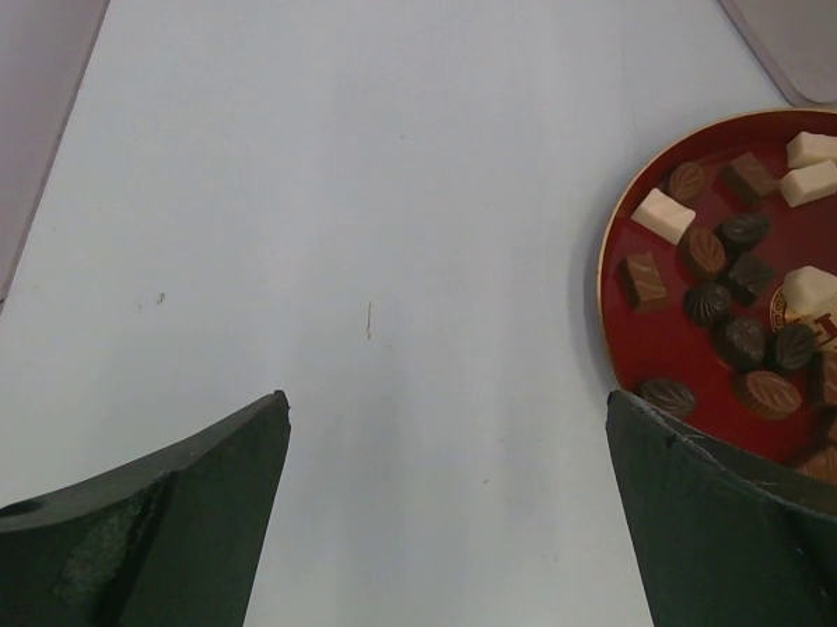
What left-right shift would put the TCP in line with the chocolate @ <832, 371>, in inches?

Right: 8.8in.

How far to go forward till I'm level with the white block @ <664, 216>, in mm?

208mm.

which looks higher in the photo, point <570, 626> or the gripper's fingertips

The gripper's fingertips.

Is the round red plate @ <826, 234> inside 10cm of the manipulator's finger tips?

No.

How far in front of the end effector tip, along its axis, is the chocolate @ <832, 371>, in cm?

10.5cm.

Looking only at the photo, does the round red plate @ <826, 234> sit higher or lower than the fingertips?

Higher.

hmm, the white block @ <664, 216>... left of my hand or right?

Right.

